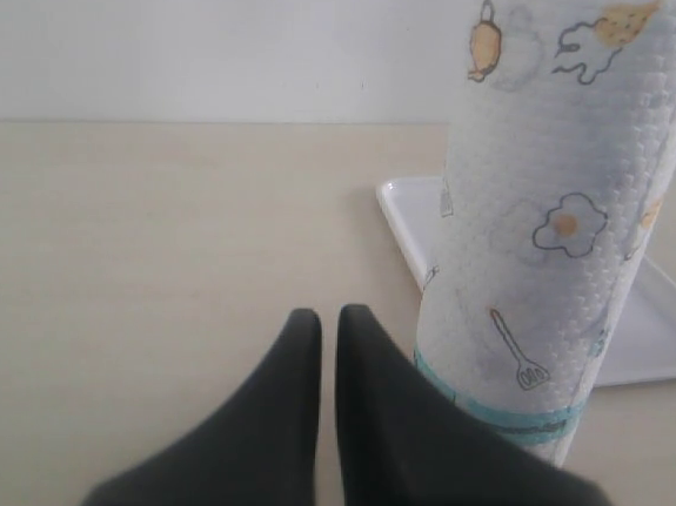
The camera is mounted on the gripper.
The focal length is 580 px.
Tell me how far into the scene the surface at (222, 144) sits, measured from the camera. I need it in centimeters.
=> ~60.4 cm
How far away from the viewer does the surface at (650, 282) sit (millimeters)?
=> ~443 mm
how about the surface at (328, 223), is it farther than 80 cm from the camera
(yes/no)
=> No
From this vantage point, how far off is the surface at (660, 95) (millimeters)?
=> ~171 mm
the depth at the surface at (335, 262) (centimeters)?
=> ~44.8 cm
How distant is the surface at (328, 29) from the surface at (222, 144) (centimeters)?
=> ~16.5 cm
